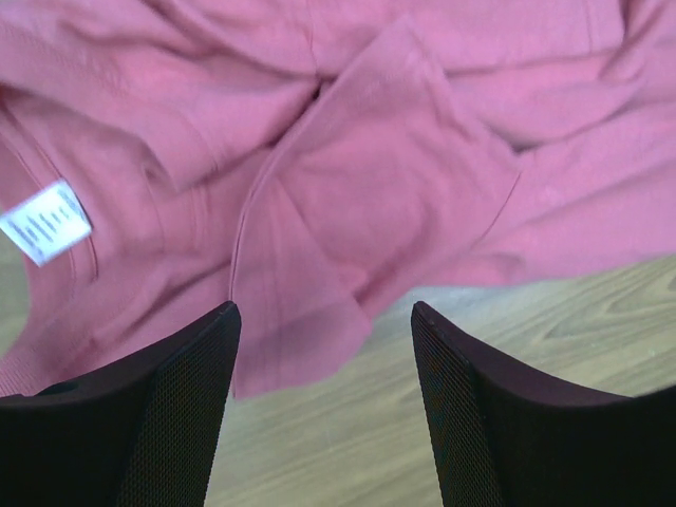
TCP approach offset of the small white printed label near (43,223):
2 inches.
left or right from the fingertips to the small white printed label near (43,223):
Left.
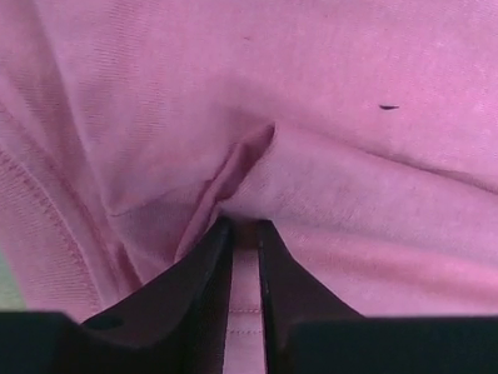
left or right from the fingertips to the pink t-shirt near (422,25):
Right.
